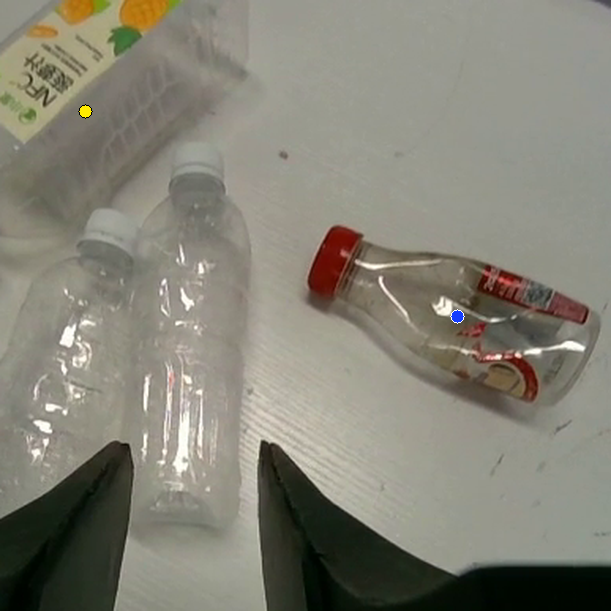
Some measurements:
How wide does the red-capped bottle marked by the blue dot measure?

About 5.9 cm

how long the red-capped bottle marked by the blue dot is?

About 14.8 cm

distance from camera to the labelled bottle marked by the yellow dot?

About 32.6 cm

